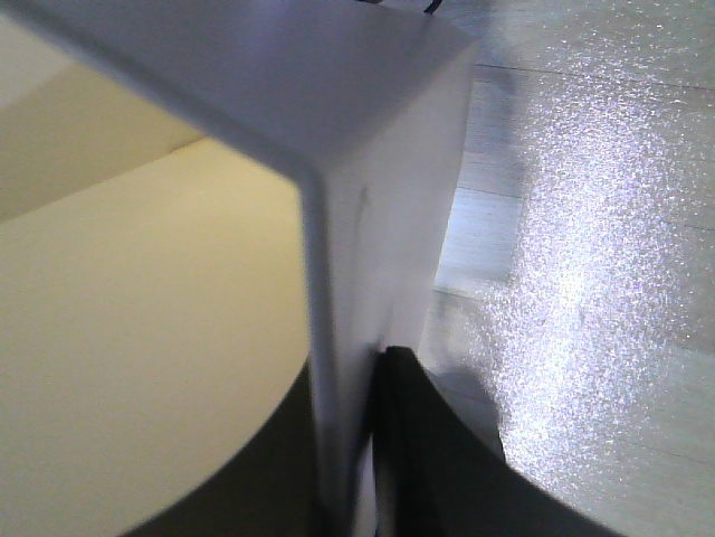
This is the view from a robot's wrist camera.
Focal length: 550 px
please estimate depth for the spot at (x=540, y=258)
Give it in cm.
61.3 cm.
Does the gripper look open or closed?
It looks mostly closed, with its fingers close together around the edge of a pale panel.
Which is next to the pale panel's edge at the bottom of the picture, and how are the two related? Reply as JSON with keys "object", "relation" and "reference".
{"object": "dark gripper fingers", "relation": "next to", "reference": "edge of the pale panel"}
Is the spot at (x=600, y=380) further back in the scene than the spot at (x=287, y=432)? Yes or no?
Yes.
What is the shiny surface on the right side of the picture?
It looks like a grey floor with plank-like lines, reflecting a bright light.
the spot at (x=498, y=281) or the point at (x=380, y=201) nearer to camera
The point at (x=380, y=201).
